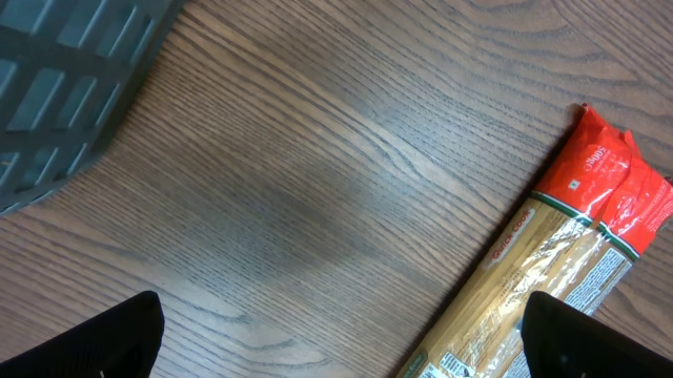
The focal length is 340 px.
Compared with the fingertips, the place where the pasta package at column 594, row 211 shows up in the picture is higher.
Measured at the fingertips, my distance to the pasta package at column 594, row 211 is 8 inches.
